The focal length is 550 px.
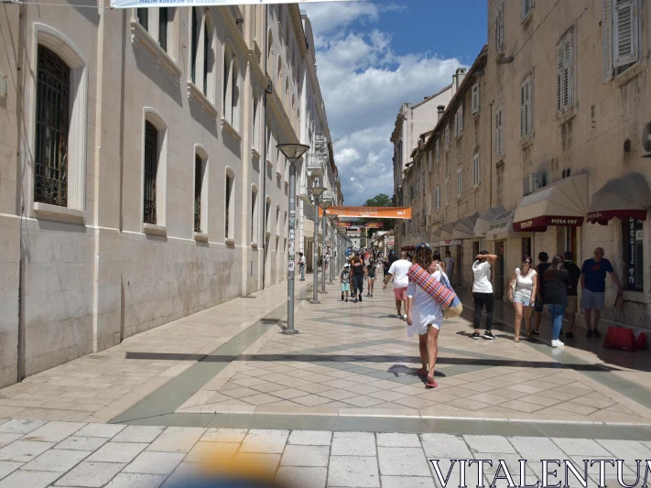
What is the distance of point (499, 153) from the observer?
1862 centimetres

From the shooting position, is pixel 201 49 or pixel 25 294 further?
pixel 201 49

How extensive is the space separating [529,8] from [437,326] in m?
12.5

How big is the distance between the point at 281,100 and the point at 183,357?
886 inches

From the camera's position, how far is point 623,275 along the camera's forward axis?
33.4ft

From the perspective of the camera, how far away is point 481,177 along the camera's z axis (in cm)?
2131

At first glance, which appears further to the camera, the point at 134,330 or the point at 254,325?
the point at 254,325

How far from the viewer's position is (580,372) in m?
7.55

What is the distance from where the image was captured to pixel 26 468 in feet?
13.0

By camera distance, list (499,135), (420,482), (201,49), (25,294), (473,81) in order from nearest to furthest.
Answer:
(420,482)
(25,294)
(201,49)
(499,135)
(473,81)

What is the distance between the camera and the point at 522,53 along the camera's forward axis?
16288mm

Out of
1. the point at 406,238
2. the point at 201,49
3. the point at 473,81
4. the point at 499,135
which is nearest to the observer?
the point at 201,49

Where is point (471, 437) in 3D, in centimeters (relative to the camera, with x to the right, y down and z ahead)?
(126, 168, 479)

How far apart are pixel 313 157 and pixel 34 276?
126 feet

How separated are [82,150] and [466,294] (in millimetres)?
17051

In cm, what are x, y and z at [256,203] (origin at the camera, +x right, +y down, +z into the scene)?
(-282, -165, 2238)

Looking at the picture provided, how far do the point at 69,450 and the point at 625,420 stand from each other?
16.6 ft

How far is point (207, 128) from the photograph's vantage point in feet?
48.3

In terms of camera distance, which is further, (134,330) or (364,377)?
(134,330)

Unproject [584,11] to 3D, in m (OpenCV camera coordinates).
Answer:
(5.51, -4.95, 11.82)

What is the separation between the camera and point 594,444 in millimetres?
4670

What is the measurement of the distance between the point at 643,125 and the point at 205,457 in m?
8.88

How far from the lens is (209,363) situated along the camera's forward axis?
25.4 ft
